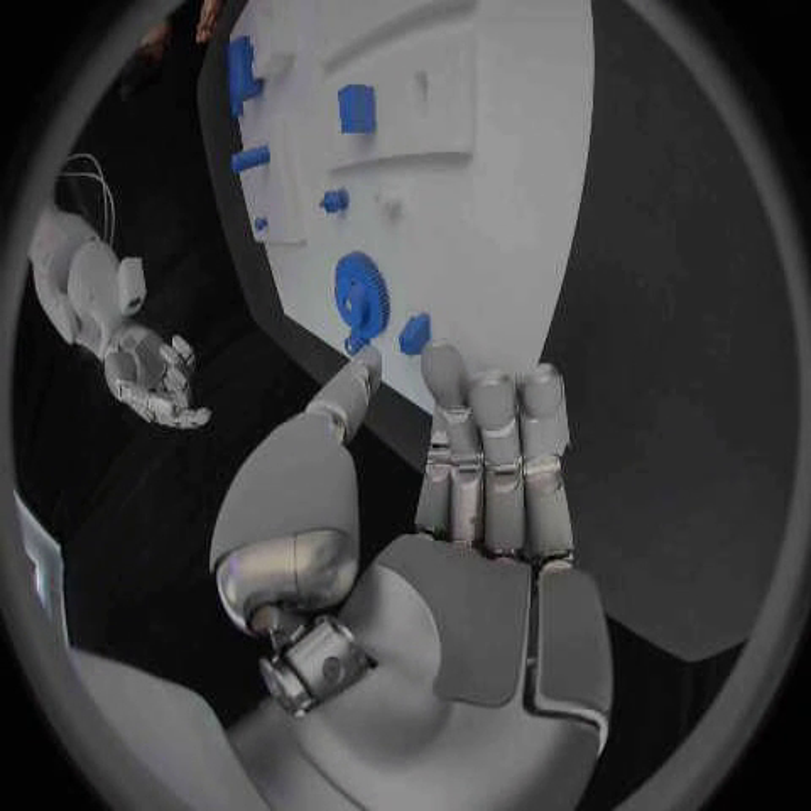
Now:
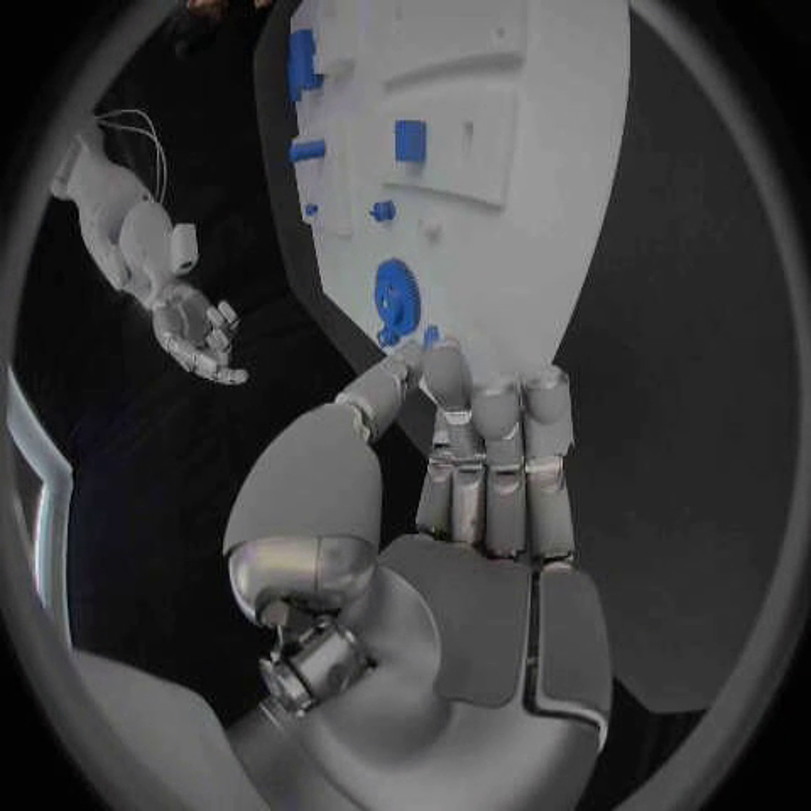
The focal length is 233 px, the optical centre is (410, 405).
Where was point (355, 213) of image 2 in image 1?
[307, 214]
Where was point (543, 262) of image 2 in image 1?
[524, 209]
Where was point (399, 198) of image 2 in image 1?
[351, 181]
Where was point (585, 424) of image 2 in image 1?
[592, 387]
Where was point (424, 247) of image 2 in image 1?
[385, 228]
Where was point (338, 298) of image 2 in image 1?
[299, 315]
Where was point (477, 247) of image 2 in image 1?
[445, 211]
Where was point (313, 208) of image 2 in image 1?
[263, 222]
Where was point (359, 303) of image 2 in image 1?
[321, 313]
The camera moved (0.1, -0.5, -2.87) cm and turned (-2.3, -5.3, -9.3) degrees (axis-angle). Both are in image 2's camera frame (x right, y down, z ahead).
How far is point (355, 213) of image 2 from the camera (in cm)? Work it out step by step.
Same point in image 1: (307, 214)
Lens distortion: too large to triangulate
Estimated depth ≈ 21.8 cm
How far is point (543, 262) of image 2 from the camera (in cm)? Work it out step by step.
Same point in image 1: (524, 209)
Lens distortion: too large to triangulate
Estimated depth ≈ 11.0 cm
